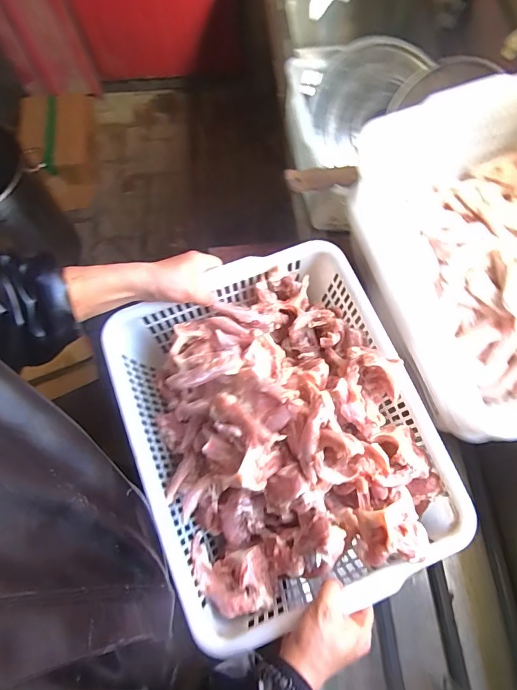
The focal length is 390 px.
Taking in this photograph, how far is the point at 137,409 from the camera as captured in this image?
22.26 inches

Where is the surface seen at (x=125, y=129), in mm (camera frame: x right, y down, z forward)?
(-817, -1317, 2490)

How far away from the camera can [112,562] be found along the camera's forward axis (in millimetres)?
309

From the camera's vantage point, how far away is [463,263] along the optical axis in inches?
25.90

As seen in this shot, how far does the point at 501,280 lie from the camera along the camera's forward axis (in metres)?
0.634

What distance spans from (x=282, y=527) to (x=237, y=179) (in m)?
1.781

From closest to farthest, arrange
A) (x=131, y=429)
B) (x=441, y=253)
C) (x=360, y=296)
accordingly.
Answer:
(x=131, y=429) < (x=360, y=296) < (x=441, y=253)

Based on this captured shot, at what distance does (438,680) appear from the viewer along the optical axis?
839mm

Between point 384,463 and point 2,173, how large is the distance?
6.045 ft

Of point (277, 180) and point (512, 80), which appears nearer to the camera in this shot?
point (512, 80)

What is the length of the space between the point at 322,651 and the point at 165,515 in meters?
0.244

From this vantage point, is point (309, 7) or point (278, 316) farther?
point (309, 7)

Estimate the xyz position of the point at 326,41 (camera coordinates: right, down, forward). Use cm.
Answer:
(26.4, -116.3, 156.5)

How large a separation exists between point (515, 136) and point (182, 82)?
7.616ft

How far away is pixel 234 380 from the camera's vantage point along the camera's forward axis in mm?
553

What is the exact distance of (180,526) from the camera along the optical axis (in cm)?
52.6

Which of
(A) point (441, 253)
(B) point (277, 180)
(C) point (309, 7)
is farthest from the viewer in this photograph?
(B) point (277, 180)

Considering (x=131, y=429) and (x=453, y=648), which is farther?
(x=453, y=648)

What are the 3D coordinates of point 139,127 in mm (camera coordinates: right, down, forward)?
(-722, -1314, 2469)

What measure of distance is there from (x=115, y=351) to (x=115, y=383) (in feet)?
0.171

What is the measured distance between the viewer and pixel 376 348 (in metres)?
0.583

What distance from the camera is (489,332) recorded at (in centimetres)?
62.8

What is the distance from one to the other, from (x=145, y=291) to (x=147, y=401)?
6.87 inches
